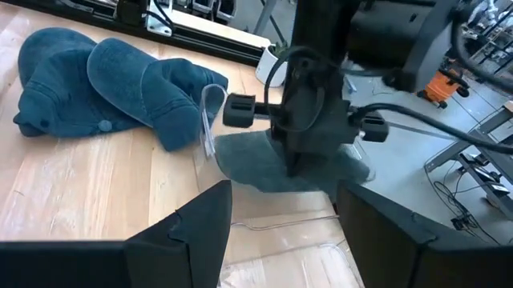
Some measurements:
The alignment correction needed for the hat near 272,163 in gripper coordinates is 0.3 inches right and 3.4 inches down.
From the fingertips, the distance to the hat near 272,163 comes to 9.1 inches.
